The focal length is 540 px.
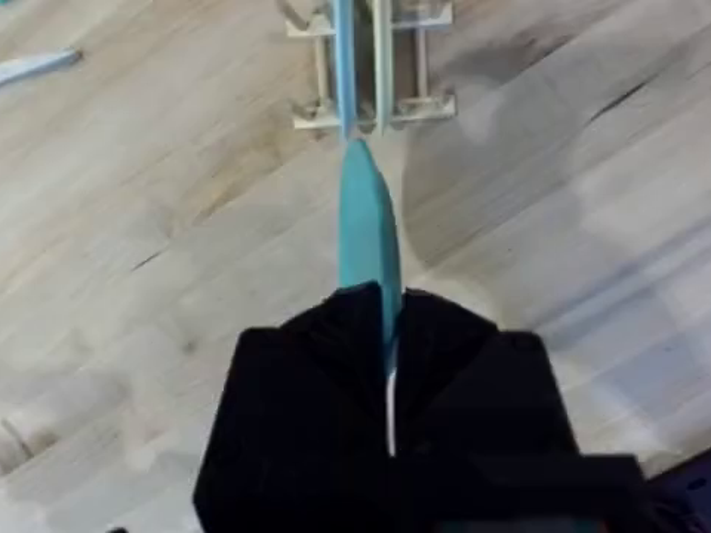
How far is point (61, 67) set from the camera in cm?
46.9

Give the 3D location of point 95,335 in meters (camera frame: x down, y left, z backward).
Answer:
(0.062, 0.234, -0.503)

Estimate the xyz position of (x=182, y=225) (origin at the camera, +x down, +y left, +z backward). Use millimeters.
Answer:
(-35, 147, -473)

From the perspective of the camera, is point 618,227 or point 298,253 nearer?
point 618,227

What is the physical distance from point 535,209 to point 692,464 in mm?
242

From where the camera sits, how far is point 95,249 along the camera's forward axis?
0.49 m

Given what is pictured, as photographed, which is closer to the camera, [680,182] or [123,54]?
[680,182]

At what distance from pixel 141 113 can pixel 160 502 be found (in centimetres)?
35.4

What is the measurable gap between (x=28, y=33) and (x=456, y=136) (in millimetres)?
371

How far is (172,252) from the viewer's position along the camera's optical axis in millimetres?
478

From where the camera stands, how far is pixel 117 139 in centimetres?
47.0

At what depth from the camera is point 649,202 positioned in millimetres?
404

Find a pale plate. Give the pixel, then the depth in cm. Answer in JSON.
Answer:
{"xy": [344, 52], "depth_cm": 31.7}

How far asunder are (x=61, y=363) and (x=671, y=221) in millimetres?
539

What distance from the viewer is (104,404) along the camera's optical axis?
1.683 ft

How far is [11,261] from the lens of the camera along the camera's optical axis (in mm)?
506

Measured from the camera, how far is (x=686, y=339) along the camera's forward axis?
41.5 centimetres

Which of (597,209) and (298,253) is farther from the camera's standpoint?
(298,253)
